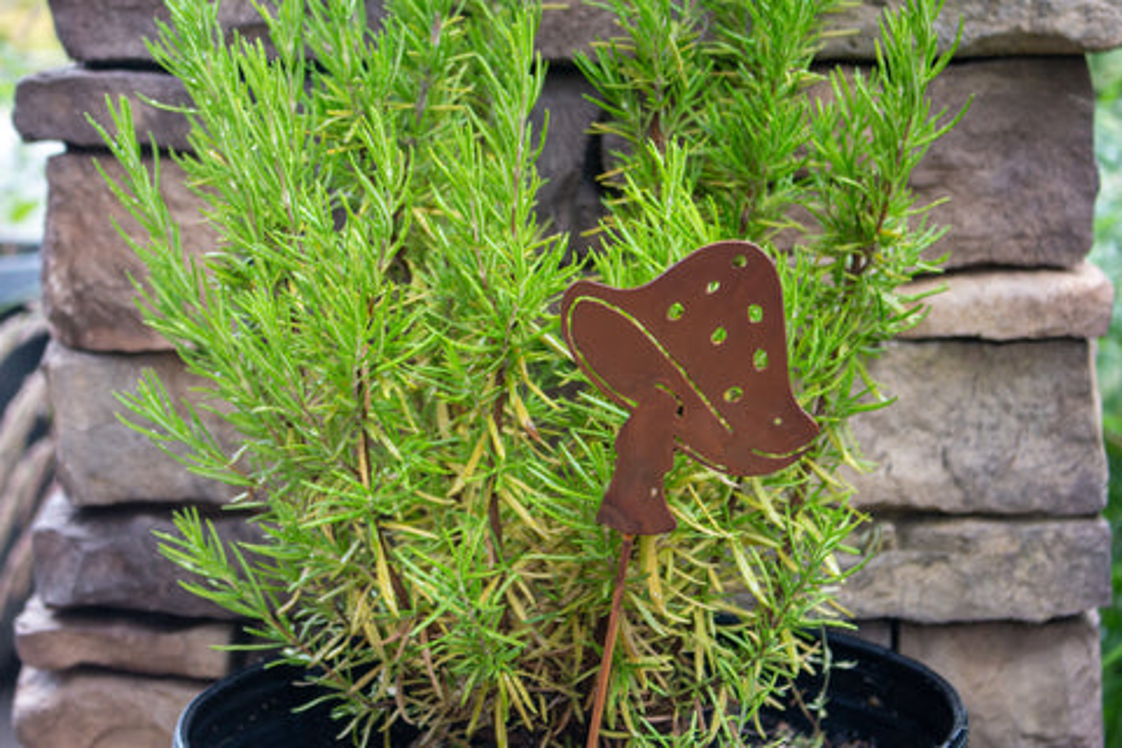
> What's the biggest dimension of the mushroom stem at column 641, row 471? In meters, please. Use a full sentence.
The longest measurement of the mushroom stem at column 641, row 471 is around 0.068 m.
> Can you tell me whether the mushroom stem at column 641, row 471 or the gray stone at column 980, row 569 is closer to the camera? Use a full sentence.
In the comparison between the mushroom stem at column 641, row 471 and the gray stone at column 980, row 569, the closer to the camera is the mushroom stem.
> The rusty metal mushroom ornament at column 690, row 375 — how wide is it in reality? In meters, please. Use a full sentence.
For the rusty metal mushroom ornament at column 690, row 375, the width is 0.134 m.
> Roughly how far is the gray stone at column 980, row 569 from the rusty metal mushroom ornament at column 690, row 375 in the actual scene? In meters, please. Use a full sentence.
Taking depth into account, the gray stone at column 980, row 569 and the rusty metal mushroom ornament at column 690, row 375 are 0.404 m apart.
